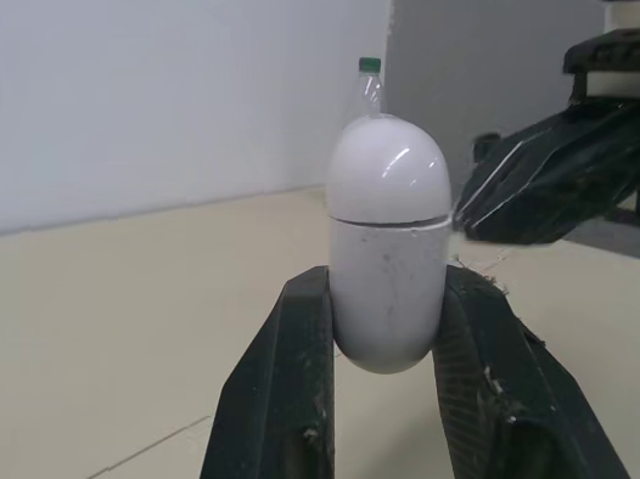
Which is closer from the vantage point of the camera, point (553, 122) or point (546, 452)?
point (546, 452)

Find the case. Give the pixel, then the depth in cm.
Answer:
(386, 247), 7.6 cm

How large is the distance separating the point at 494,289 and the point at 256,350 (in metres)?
0.04

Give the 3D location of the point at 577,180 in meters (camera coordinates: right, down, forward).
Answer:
(0.067, -0.015, 0.121)

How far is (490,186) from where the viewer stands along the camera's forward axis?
11.6 centimetres

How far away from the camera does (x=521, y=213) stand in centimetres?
11.6

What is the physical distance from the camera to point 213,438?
0.199 feet

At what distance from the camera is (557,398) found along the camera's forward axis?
2.35 inches

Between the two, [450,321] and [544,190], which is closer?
[450,321]

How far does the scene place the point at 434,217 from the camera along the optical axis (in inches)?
2.99

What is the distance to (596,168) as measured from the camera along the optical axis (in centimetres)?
12.5

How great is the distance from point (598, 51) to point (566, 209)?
0.209 ft

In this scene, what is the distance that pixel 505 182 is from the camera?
116 mm

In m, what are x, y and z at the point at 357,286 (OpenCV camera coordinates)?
(0.006, 0.008, 0.079)

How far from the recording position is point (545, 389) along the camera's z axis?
0.199 feet

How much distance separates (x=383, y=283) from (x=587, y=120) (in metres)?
0.10

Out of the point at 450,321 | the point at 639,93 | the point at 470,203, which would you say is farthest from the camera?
the point at 639,93

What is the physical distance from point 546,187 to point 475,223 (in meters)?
0.02
